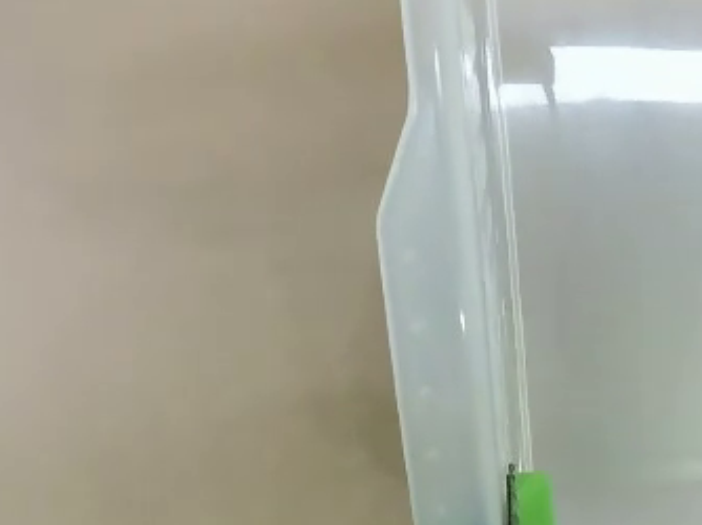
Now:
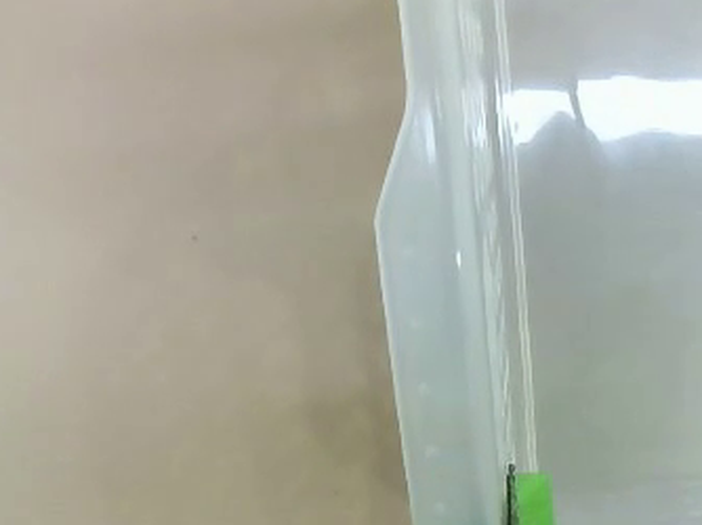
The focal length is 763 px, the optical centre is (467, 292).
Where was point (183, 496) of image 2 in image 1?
[320, 466]
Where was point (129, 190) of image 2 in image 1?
[286, 151]
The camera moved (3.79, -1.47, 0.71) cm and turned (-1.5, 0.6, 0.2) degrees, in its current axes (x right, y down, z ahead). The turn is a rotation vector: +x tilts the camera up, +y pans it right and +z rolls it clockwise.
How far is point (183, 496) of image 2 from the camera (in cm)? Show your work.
Same point in image 1: (320, 466)
Lens distortion: too large to triangulate
Depth by eye ≈ 20.5 cm
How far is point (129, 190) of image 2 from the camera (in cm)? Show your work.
Same point in image 1: (286, 151)
Lens distortion: too large to triangulate
Depth by eye ≈ 18.1 cm
